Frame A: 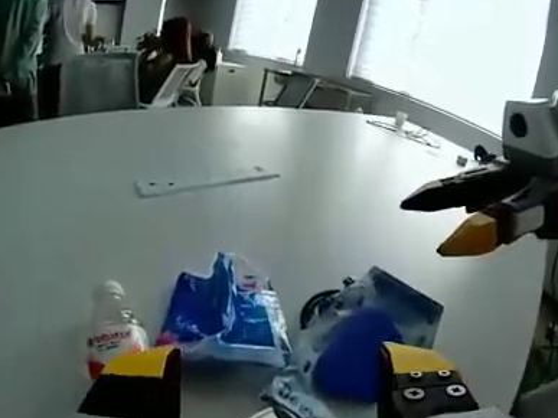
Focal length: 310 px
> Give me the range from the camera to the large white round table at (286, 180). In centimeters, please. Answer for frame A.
61.8 cm
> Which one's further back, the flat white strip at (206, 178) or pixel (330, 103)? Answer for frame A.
Pixel (330, 103)
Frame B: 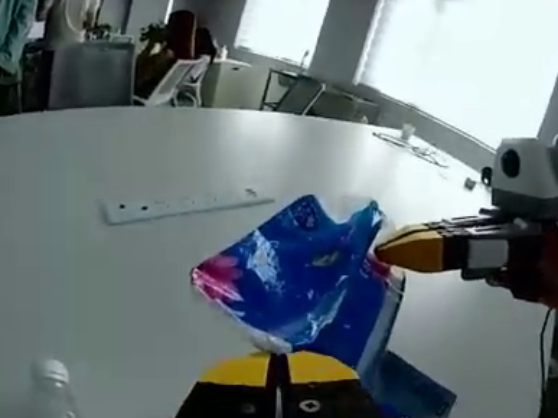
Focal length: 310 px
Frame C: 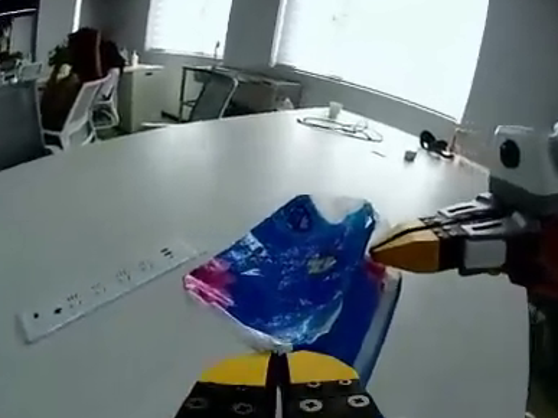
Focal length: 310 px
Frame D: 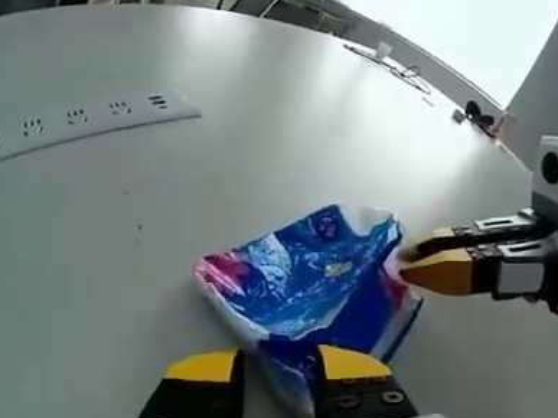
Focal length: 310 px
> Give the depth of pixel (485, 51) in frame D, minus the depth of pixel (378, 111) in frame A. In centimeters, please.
-108.6 cm
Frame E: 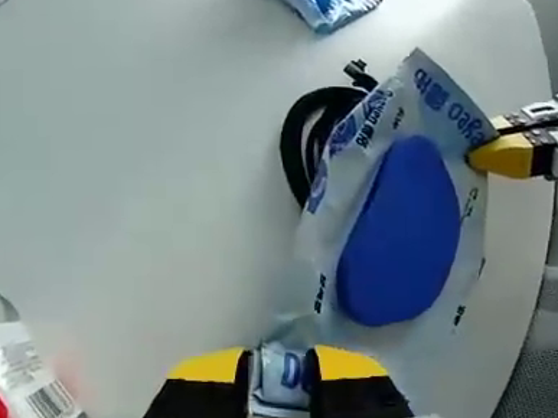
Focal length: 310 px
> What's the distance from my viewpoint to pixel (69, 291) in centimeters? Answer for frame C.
33.9 cm
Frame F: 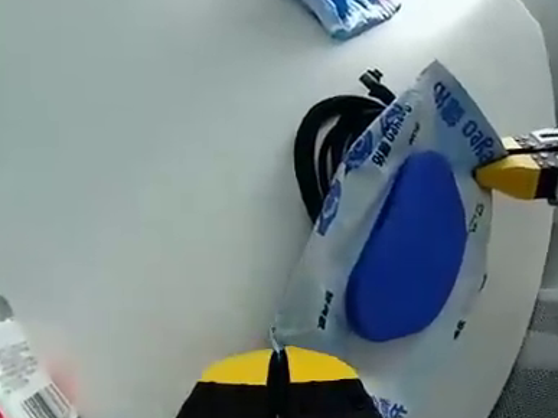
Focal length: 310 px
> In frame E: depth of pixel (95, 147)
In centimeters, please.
13.8 cm
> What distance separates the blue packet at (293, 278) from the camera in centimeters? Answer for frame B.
15.8 cm
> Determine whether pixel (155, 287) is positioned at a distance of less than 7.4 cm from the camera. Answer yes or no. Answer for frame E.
No
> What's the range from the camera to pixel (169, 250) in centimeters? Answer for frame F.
13.0 cm
